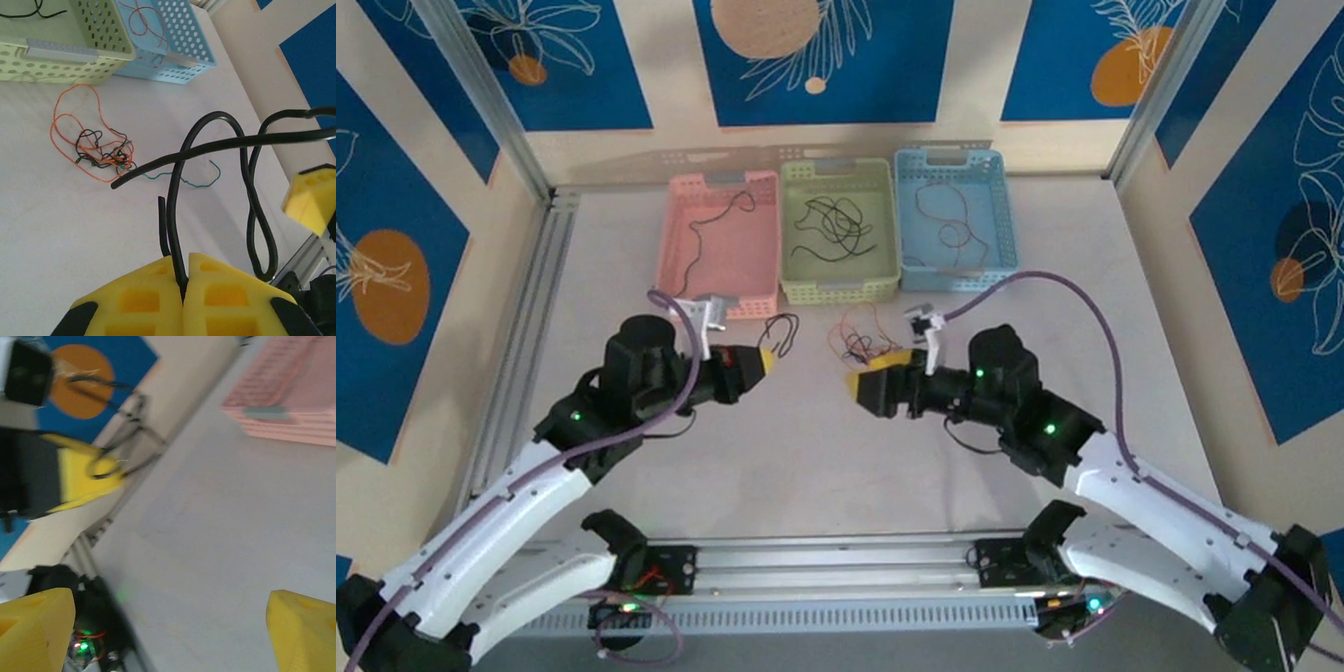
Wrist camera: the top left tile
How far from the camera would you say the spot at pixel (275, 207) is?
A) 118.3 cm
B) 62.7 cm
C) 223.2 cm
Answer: B
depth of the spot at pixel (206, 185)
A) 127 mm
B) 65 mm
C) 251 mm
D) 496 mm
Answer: D
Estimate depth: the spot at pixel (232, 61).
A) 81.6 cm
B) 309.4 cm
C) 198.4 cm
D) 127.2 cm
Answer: A
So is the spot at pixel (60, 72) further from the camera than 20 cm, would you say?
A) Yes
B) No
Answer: A
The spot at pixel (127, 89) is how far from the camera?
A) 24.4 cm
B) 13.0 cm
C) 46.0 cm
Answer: C
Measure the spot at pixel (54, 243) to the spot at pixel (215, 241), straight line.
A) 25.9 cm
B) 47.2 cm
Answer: A
